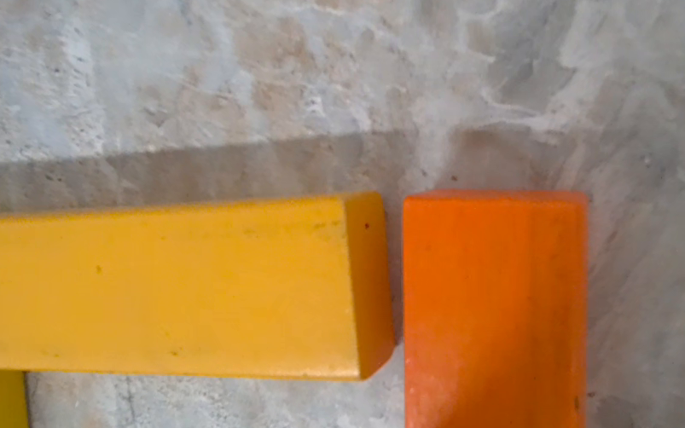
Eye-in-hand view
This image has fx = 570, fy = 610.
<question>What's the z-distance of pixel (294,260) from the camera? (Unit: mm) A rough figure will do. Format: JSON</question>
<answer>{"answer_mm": 103}</answer>
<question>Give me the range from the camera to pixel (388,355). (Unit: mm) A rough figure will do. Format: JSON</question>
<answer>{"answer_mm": 109}</answer>
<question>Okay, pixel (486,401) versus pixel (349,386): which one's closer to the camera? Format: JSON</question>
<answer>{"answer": "pixel (486,401)"}</answer>
